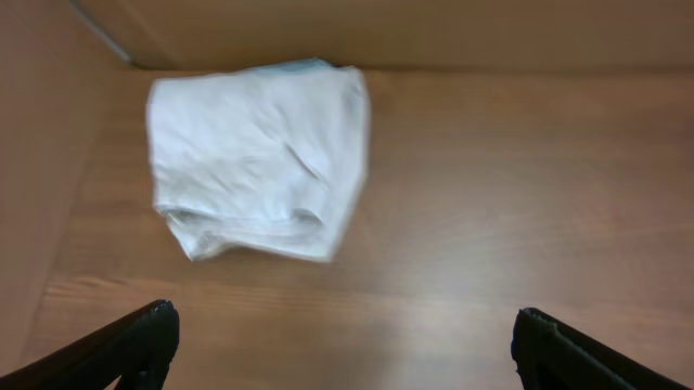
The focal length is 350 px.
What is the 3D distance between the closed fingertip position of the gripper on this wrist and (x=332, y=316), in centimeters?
40.6

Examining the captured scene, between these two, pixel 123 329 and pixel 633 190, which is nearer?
pixel 123 329

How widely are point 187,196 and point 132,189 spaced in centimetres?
21.6

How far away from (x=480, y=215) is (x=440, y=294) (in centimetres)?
12.9

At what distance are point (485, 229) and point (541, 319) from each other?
17.55 inches

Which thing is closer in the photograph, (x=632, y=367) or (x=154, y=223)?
(x=632, y=367)

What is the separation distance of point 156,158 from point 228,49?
0.238 m

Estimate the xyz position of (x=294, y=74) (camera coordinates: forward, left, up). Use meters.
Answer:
(0.484, 0.074, 0.168)

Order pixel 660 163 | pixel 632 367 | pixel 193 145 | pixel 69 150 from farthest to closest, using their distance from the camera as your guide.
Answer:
pixel 69 150
pixel 660 163
pixel 193 145
pixel 632 367

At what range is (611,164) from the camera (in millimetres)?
522

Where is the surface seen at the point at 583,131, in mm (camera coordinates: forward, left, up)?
(542, -366, 100)

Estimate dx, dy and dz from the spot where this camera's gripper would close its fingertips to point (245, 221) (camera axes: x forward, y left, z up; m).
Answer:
(0.332, 0.123, 0.003)

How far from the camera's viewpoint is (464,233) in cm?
50.4

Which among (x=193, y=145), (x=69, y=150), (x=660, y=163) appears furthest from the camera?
(x=69, y=150)

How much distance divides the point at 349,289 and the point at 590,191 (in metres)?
0.378

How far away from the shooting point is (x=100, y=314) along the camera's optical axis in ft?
1.655

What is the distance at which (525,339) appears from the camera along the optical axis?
9.0 centimetres

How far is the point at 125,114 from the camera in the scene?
0.620 metres

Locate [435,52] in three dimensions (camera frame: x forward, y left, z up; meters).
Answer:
(0.556, -0.138, 0.228)

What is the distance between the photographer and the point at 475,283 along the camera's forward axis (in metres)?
0.480

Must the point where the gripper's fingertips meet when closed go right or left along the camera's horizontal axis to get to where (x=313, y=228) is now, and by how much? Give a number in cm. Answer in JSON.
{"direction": "left", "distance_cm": 4.1}

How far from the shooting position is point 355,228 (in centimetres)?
51.8

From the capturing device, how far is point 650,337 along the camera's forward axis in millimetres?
443

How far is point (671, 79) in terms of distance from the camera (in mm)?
561

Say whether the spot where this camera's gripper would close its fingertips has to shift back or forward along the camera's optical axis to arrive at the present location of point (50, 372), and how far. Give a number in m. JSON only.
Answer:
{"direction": "back", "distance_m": 0.037}

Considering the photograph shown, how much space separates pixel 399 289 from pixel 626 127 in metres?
0.434

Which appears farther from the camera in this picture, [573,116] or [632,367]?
[573,116]
